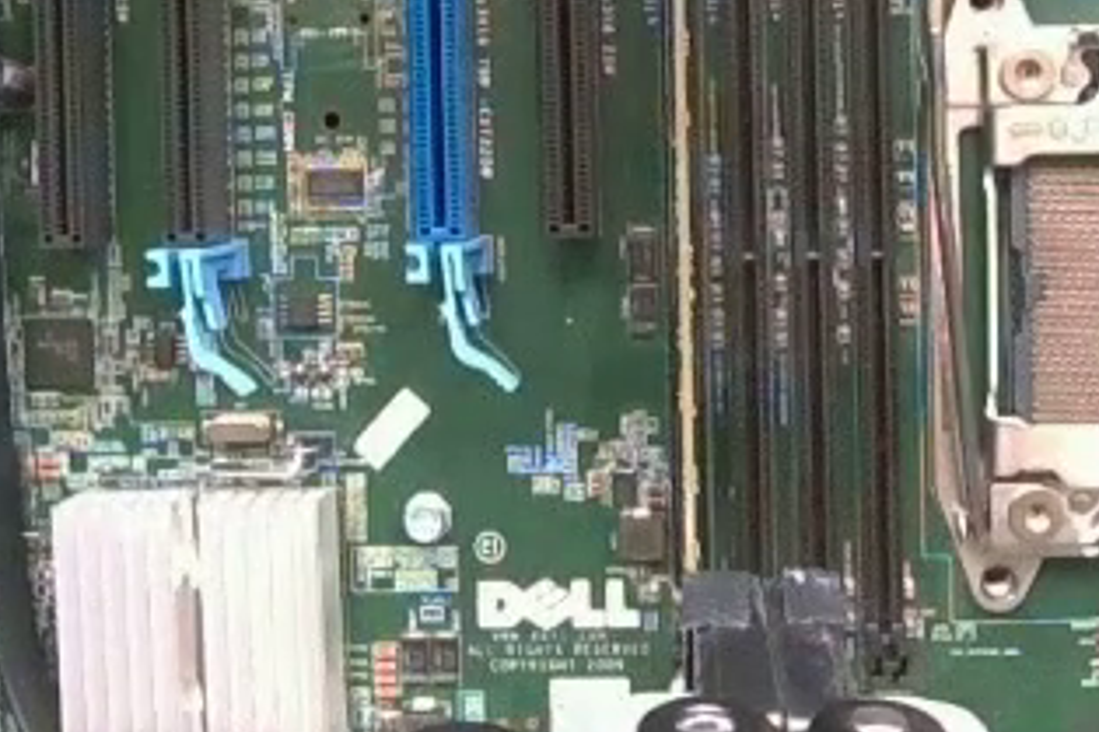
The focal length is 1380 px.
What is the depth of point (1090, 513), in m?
0.218
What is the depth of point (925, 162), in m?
0.221
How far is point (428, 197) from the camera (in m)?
0.216
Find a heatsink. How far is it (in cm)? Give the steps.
Location: (197, 597)
Edge pixels: (56, 629), (342, 618)
Size in pixels = sqrt((342 - 56)^2 + (629 - 618)^2) = 286 px
Actual size: about 4.6 cm
Distance from the camera = focal length * actual size / size in pixels = 1380 * 4.6 / 286 = 22.2 cm
